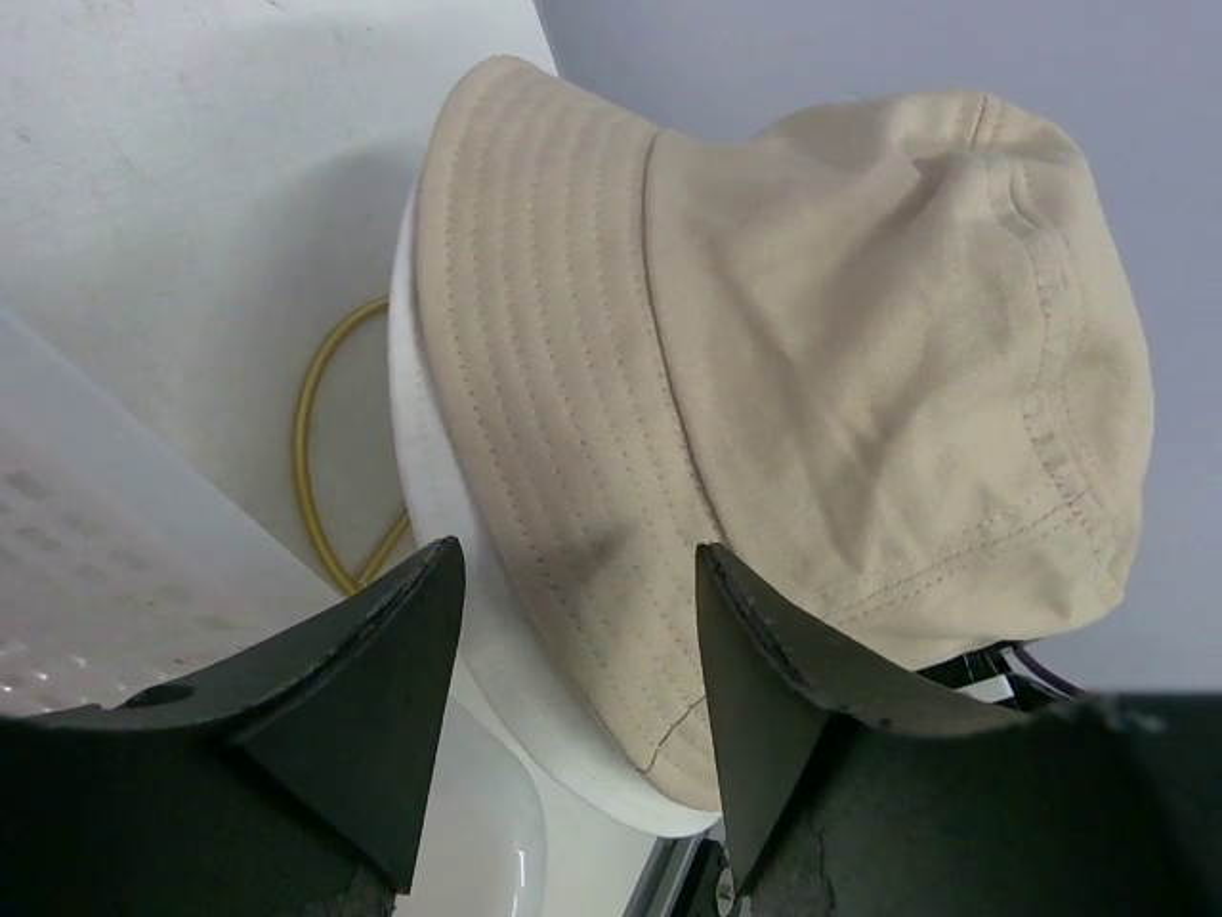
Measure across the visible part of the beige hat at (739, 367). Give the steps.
Actual size ≈ 14.7 cm
Edges: (477, 493), (1095, 199)
Size in the image = √((1095 − 477)² + (493 − 199)²) = 684 px
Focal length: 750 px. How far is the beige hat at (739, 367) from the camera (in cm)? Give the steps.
Depth = focal length × actual size ÷ size in the image = 750 × 14.7 ÷ 684 = 16.1 cm
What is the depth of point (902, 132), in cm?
16.8
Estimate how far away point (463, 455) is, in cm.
15.9
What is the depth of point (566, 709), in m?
0.170
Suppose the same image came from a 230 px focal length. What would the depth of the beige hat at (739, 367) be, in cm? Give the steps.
Depth = focal length × actual size ÷ size in the image = 230 × 14.7 ÷ 684 = 4.9 cm
